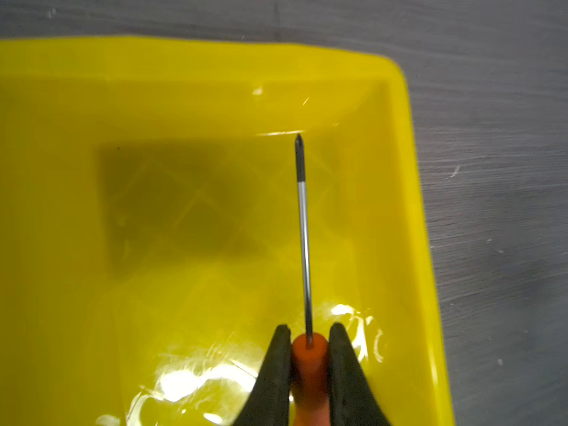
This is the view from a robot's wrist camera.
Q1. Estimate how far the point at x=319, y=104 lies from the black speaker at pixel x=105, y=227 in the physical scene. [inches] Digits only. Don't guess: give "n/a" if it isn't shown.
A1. n/a

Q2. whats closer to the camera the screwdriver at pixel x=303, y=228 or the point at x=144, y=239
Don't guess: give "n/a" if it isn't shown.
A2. screwdriver at pixel x=303, y=228

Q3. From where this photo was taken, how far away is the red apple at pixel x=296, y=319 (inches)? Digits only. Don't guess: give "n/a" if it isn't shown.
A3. n/a

